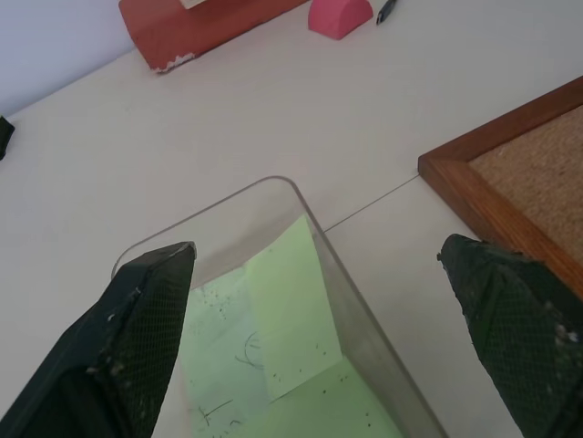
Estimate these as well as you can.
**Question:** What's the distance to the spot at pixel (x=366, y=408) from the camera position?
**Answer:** Approx. 6.4 inches.

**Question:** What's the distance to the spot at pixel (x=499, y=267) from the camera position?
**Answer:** Approx. 2.9 inches.

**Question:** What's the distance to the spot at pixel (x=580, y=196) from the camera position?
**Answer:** Approx. 7.6 inches.

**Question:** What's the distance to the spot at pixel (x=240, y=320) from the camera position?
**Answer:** Approx. 8.3 inches.

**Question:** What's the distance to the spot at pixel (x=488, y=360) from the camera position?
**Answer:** Approx. 3.1 inches.

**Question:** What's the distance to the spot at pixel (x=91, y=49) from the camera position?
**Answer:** Approx. 18.8 inches.

